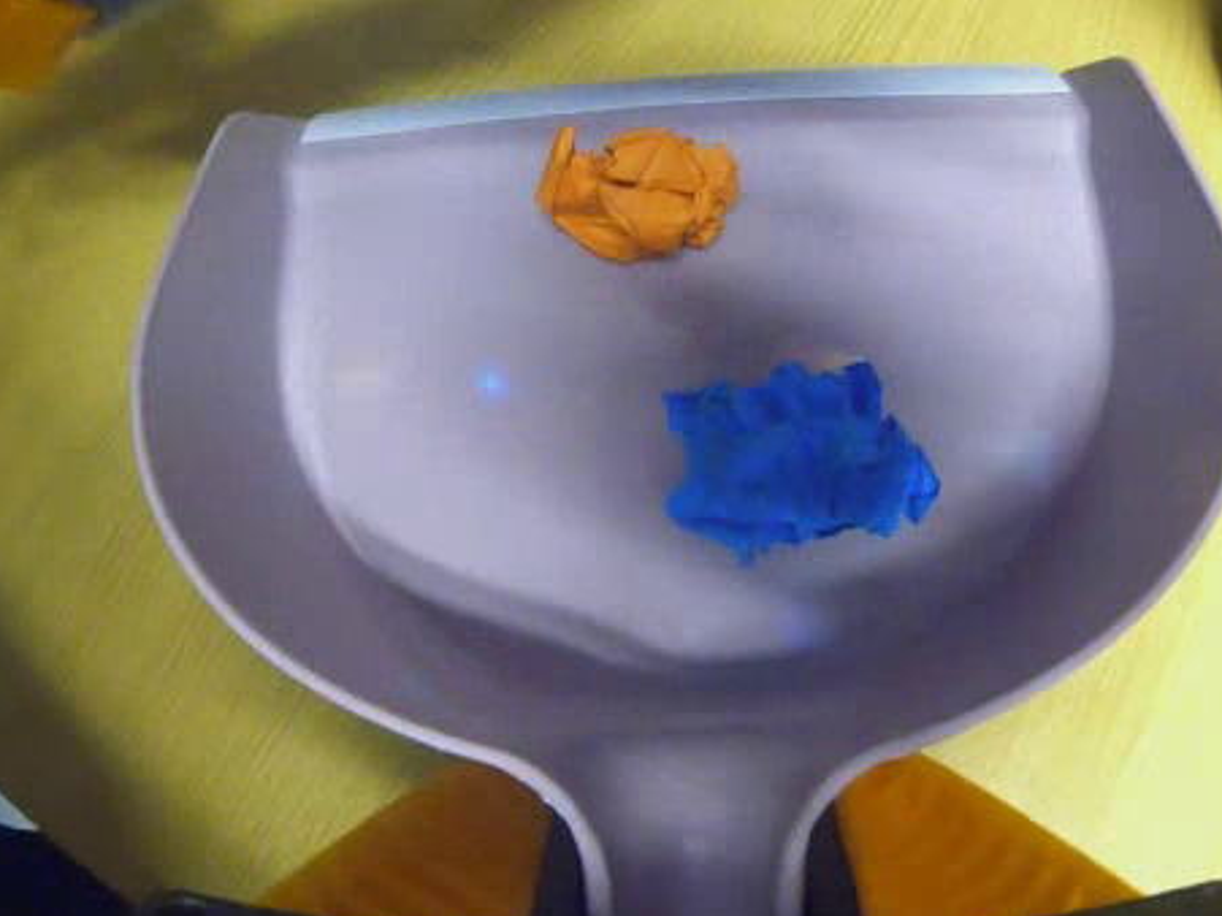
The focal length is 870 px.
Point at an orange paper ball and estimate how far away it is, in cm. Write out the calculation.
Pixel: (638, 191)
Edges: (537, 193), (735, 199)
Size in pixels = sqrt((735 - 537)^2 + (199 - 193)^2) = 198 px
Actual size ≈ 4.0 cm
Distance = focal length * actual size / size in pixels = 870 * 4.0 / 198 = 17.6 cm
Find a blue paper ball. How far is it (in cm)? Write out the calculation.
Pixel: (800, 459)
Edges: (677, 480), (912, 436)
Size in pixels = sqrt((912 - 677)^2 + (480 - 436)^2) = 239 px
Actual size ≈ 4.4 cm
Distance = focal length * actual size / size in pixels = 870 * 4.4 / 239 = 16.0 cm
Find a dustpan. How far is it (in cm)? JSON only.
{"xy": [486, 524], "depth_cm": 16.2}
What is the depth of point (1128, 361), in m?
0.152
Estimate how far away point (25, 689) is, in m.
0.168
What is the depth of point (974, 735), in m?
0.154
